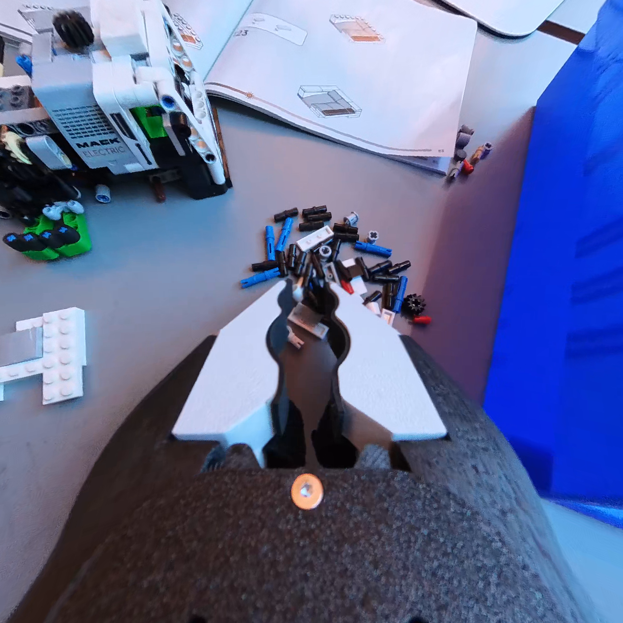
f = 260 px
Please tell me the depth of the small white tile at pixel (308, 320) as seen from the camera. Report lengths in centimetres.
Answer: 15.1 centimeters.
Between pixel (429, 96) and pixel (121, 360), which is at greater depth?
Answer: Pixel (429, 96).
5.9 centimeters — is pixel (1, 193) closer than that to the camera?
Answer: No.
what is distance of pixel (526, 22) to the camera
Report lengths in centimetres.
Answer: 23.6 centimeters.
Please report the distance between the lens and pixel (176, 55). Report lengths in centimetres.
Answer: 15.1 centimeters.
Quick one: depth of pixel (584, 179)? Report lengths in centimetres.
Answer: 12.8 centimeters.
